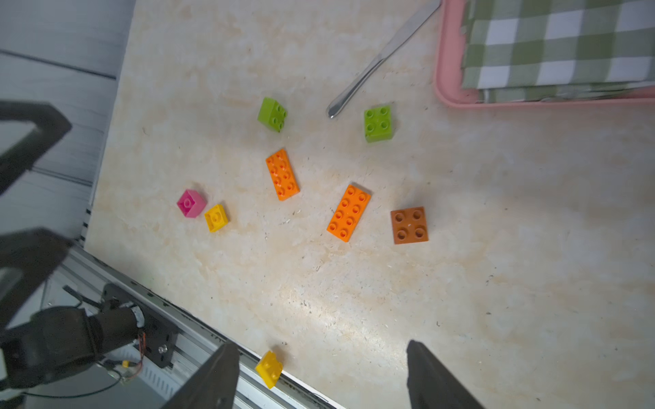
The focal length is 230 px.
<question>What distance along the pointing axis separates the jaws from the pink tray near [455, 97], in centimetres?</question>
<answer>22.9 centimetres forward.</answer>
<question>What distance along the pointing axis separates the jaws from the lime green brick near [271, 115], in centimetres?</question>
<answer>27.6 centimetres forward.</answer>
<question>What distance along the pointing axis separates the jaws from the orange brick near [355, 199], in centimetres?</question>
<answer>20.5 centimetres forward.</answer>
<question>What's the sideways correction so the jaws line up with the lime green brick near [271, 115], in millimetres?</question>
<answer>About 73 millimetres left, I think.</answer>
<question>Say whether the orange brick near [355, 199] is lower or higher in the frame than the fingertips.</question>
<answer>The orange brick near [355, 199] is higher in the frame.</answer>
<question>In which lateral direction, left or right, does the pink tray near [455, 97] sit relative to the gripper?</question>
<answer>Easy: right.</answer>
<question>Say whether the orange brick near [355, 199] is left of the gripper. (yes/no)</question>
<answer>No</answer>
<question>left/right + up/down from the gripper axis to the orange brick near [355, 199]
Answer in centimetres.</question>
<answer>It's 3.9 centimetres right and 2.4 centimetres down in the gripper's frame.</answer>
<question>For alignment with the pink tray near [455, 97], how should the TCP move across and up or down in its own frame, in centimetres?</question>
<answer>The sideways and vertical offset from the gripper's axis to the pink tray near [455, 97] is 14.9 centimetres right and 8.4 centimetres up.</answer>
